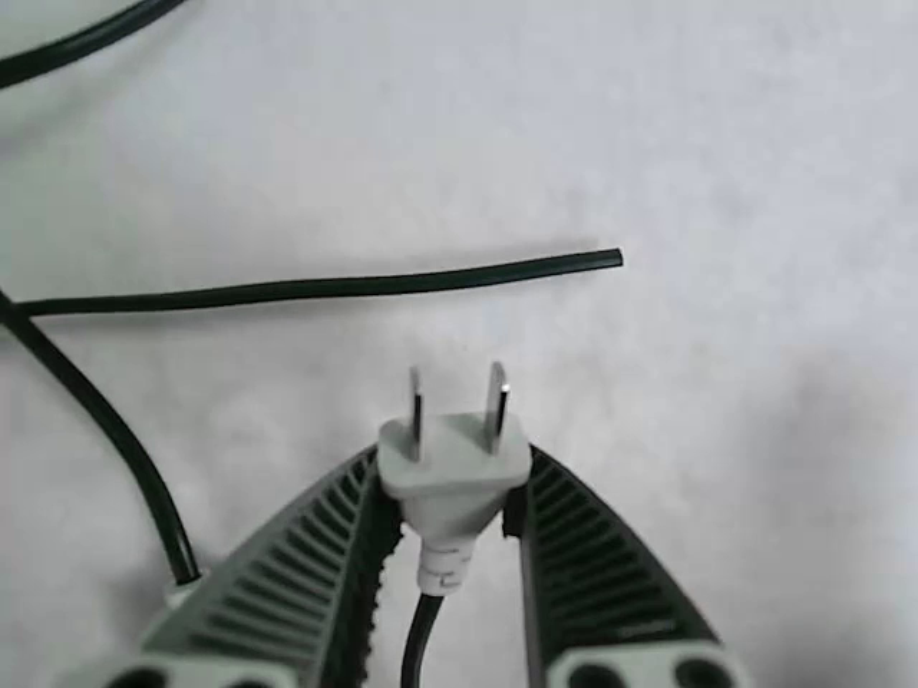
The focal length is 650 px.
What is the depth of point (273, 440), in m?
0.172
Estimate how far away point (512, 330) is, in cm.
18.0
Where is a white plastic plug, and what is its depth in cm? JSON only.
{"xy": [446, 455], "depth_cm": 12.0}
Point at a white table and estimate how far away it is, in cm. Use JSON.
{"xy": [746, 129], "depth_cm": 17.7}
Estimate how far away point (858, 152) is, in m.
0.182
